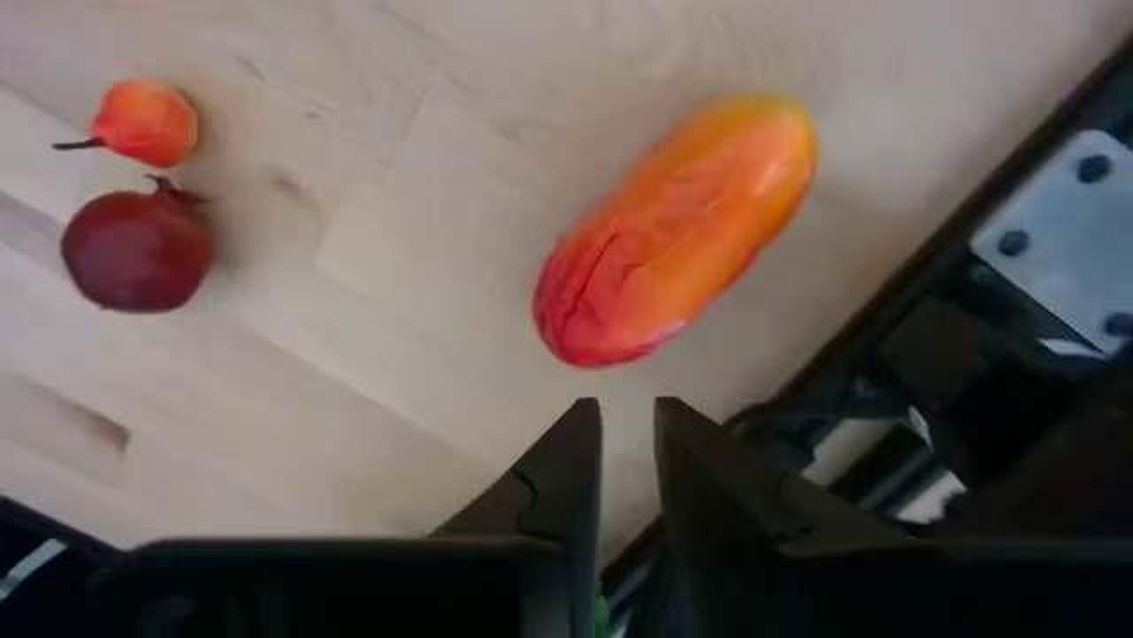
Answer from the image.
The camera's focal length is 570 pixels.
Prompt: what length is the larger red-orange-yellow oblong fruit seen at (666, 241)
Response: It's about 11.5 cm long.

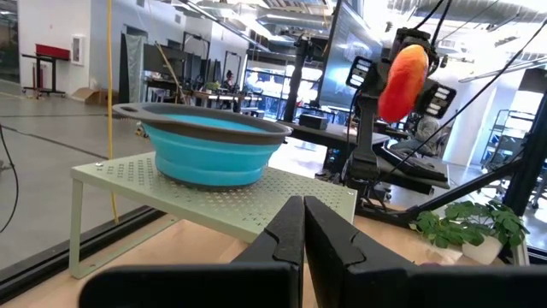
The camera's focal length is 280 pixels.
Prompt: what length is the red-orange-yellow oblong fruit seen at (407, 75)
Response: It's about 11.9 cm long.

